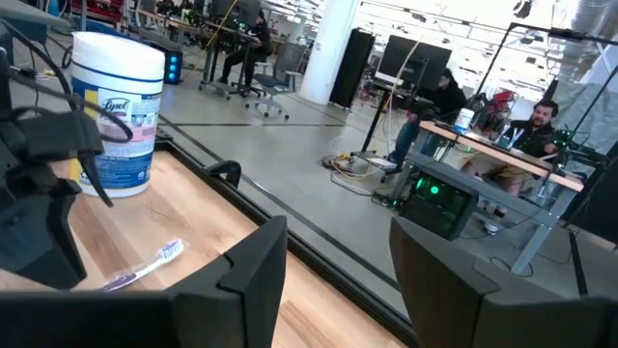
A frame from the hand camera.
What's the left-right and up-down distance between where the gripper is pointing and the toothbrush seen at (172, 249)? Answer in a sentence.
Correction is 7.4 in left and 6.9 in down.

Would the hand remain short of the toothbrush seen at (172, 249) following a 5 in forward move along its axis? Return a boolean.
true

